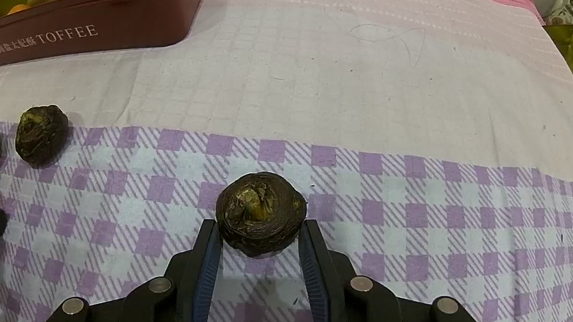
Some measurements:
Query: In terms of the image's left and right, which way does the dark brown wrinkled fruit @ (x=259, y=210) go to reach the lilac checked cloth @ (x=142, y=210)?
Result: left
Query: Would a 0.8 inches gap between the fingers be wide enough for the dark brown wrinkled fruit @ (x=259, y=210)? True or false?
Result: false
